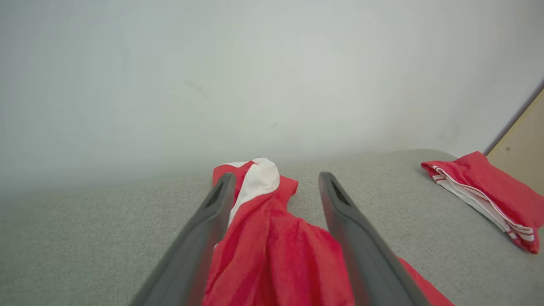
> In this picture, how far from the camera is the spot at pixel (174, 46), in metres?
0.334
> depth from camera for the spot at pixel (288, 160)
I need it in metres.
0.566
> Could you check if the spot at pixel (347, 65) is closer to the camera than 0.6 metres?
yes
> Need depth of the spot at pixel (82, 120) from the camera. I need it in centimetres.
34.6
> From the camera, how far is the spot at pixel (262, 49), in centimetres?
38.2
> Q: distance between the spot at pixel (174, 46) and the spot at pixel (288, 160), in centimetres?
36.1
